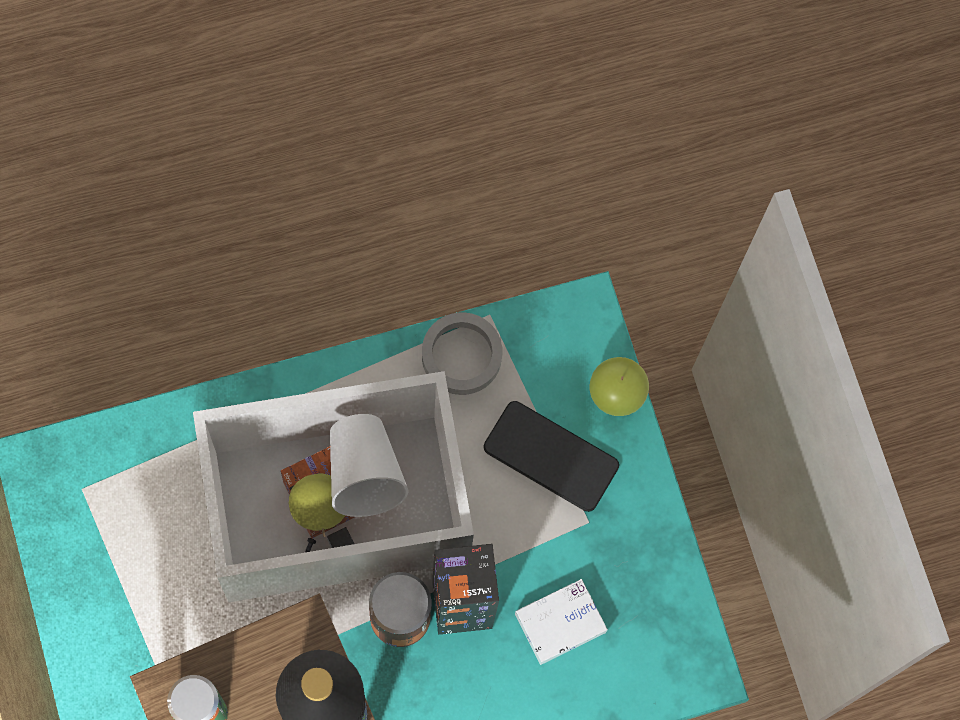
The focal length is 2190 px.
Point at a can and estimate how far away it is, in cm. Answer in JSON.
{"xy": [400, 609], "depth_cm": 258.0}
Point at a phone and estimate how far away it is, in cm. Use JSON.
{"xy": [551, 456], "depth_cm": 274.2}
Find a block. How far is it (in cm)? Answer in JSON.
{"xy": [340, 538], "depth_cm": 268.3}
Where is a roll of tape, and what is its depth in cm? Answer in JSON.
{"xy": [464, 323], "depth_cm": 277.5}
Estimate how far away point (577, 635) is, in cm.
266.4
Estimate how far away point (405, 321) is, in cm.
354.5
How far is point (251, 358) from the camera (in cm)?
352.0
